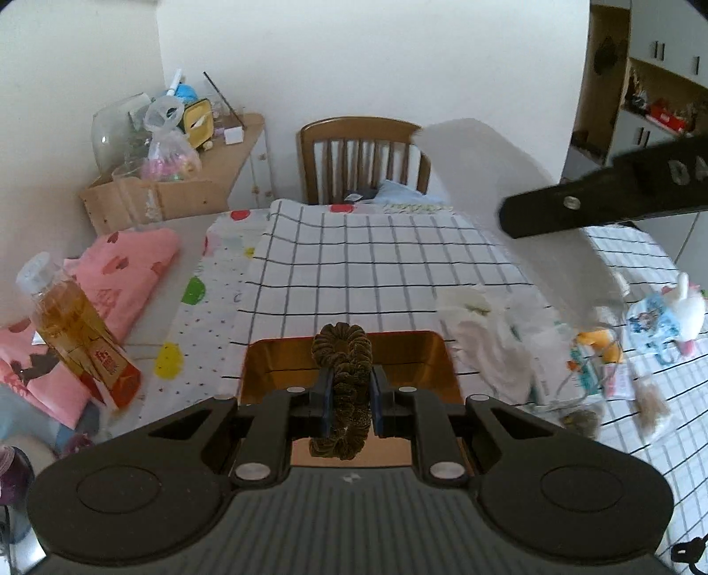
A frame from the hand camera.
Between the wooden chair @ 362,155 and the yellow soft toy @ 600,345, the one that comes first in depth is the yellow soft toy.
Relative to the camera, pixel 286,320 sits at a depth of 15.6 inches.
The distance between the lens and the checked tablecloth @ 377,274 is 18.0 inches.
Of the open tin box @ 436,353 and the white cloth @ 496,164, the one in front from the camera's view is the white cloth.
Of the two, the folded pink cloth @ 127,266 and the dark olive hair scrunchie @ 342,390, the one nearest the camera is the dark olive hair scrunchie.
